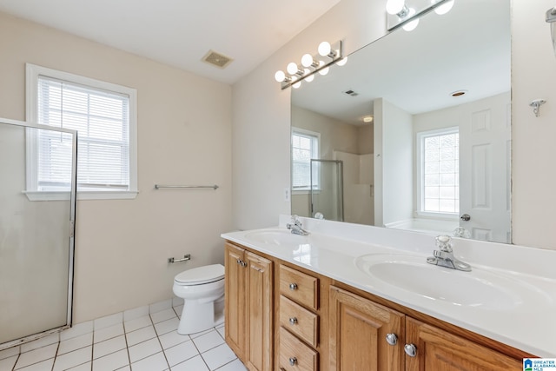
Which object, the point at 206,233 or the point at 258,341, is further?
the point at 206,233

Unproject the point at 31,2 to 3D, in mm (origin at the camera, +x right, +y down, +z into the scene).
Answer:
(-1632, -1215, 1525)

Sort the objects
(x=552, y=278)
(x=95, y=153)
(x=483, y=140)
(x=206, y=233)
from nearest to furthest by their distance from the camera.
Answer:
(x=552, y=278)
(x=483, y=140)
(x=95, y=153)
(x=206, y=233)

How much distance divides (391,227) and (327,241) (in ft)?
1.23

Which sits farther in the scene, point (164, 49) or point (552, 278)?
point (164, 49)

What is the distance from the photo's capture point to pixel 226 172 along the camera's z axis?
268 cm

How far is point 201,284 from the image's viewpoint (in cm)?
190

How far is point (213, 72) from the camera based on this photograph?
242cm

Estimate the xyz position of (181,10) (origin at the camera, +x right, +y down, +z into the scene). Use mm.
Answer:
(-672, -1211, 1596)

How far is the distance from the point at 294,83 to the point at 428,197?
1287 mm

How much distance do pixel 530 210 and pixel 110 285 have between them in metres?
2.77

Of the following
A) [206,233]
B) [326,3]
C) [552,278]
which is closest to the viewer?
[552,278]

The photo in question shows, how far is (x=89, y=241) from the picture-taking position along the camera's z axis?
1.92 meters

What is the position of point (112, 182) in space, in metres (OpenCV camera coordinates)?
(-1.47, -0.03, 2.04)

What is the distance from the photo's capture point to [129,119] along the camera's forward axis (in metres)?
2.10

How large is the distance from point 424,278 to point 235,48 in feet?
6.99

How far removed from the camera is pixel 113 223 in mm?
2014

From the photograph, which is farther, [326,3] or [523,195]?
[326,3]

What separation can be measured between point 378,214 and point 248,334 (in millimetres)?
1050

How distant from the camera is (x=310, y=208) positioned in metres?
1.77

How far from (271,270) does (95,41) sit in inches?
92.1

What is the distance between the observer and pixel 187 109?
2404 mm

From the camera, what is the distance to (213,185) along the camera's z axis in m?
2.57
